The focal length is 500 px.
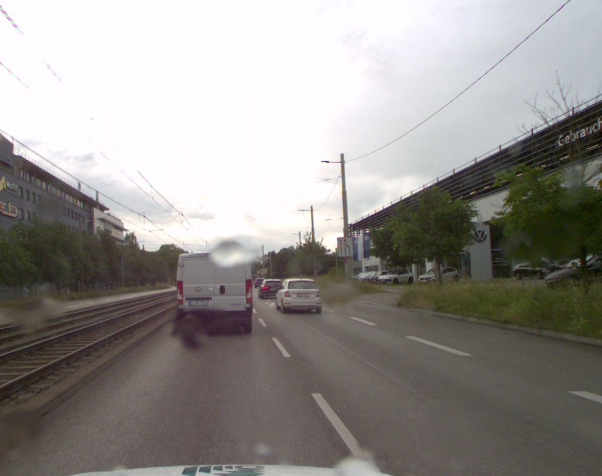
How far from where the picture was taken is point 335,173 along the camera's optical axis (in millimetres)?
42275

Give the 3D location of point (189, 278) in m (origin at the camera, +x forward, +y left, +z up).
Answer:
(12.40, 2.88, -1.02)

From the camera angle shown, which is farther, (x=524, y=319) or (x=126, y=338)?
(x=524, y=319)

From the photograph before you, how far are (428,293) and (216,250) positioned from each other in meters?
13.1

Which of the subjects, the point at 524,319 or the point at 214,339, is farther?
the point at 524,319

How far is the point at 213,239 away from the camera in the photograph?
1256 cm

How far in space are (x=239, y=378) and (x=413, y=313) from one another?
13.9 meters

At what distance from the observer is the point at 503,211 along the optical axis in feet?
50.3

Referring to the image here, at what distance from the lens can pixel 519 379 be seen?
767 centimetres

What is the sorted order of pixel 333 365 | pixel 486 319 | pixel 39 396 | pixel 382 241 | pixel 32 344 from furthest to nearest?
pixel 382 241, pixel 486 319, pixel 32 344, pixel 333 365, pixel 39 396

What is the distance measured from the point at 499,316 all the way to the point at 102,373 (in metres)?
12.4

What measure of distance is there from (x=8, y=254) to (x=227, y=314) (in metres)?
41.7

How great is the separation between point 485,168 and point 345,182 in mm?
20939

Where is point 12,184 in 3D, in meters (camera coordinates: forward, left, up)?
(72.06, 44.94, 8.27)

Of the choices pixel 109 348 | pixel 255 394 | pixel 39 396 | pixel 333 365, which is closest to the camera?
pixel 39 396

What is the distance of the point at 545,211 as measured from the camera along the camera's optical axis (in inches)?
526

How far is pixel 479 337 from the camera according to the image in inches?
504

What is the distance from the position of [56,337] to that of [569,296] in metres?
13.7

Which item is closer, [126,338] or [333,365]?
[333,365]

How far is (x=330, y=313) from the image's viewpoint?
20.4 meters

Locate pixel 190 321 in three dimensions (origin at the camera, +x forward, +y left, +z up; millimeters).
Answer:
(12200, 2839, -2077)

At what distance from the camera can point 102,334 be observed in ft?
44.6

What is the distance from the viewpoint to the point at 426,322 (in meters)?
16.7
